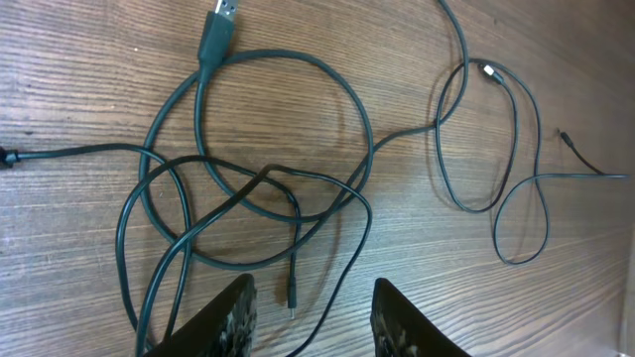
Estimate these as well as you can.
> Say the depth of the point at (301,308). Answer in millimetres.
approx. 241 mm
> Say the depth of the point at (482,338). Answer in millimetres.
approx. 382 mm
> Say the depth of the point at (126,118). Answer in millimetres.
approx. 170 mm
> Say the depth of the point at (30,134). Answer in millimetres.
approx. 150 mm
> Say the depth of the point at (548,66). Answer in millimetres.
approx. 409 mm
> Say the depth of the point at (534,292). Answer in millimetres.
approx. 444 mm
